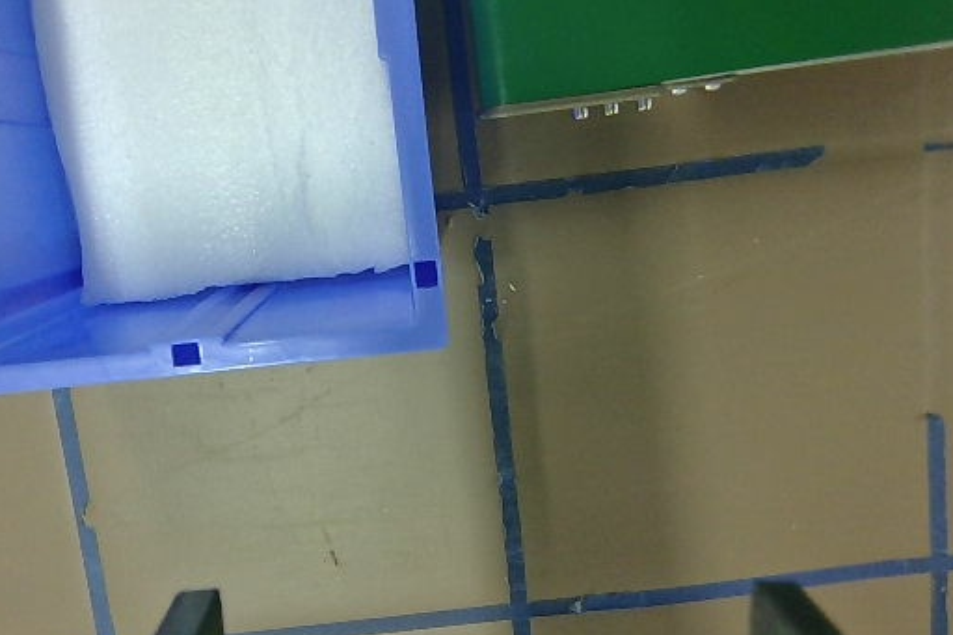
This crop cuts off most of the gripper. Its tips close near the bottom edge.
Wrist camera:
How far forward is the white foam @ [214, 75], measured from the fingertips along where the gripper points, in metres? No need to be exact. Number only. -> 0.26
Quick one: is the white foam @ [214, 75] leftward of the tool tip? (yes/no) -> Yes.
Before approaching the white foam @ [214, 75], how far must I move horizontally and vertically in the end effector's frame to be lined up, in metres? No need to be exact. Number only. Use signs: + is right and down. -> [-0.11, -0.13]
